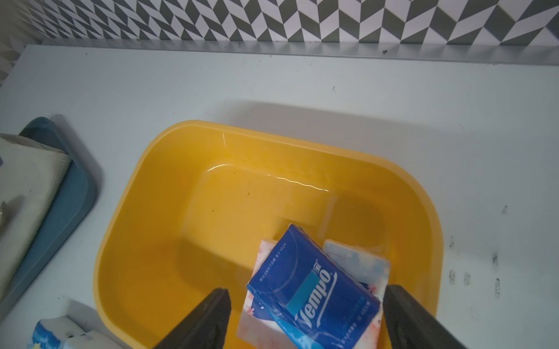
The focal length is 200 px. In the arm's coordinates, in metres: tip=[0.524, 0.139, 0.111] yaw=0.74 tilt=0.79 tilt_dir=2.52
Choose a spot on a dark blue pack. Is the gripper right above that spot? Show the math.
Dark blue pack: at (321, 307)
Where the gripper would land: (306, 278)
Gap right in the picture ~ 0.009 m
Gap up in the picture ~ -0.016 m
Picture right, in the arm's axes = (cos(yaw), sin(yaw)) = (cos(0.74), sin(0.74)) = (0.738, 0.674)
Picture up, in the arm's axes = (-sin(yaw), cos(yaw)) = (-0.674, 0.738)
Move = gap right * picture right + gap up * picture up = 0.009 * (0.738, 0.674) + (-0.016) * (-0.674, 0.738) = (0.017, -0.006) m
New position = tip + move = (0.524, 0.139) + (0.017, -0.006) = (0.541, 0.133) m
Length of the move = sqrt(0.017**2 + (-0.006)**2) = 0.018 m
Lined up (within 0.02 m)? 0.018 < 0.02, so yes
